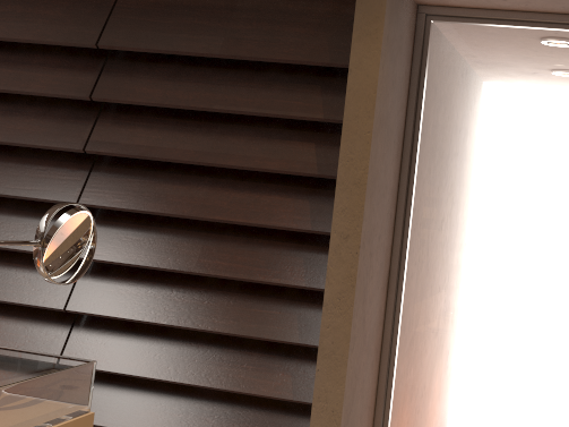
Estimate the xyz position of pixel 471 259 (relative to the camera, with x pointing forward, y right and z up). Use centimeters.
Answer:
(358, 67, -17)

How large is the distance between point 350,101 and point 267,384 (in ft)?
3.31

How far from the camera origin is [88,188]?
12.1 ft

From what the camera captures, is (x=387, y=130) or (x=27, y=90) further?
(x=27, y=90)

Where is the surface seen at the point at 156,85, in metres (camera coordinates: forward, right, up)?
(3.62, -0.45, 0.46)

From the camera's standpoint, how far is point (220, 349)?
356 centimetres

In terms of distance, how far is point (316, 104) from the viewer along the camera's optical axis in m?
3.42

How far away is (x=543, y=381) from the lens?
3500mm

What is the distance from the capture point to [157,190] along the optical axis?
3615 millimetres

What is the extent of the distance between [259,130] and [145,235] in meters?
0.56

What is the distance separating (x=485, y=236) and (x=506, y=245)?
0.26ft

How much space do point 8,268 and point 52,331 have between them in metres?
0.29

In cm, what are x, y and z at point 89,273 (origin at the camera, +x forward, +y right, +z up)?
(373, -70, -21)

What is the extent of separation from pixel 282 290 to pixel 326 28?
92cm

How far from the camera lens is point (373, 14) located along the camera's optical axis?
10.4ft

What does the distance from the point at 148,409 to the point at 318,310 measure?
702 millimetres

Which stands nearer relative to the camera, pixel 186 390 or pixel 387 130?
pixel 387 130

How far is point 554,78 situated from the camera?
11.5 ft

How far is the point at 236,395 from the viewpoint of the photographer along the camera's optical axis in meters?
3.56

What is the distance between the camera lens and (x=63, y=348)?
3.71 metres

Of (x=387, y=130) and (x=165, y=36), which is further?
(x=165, y=36)
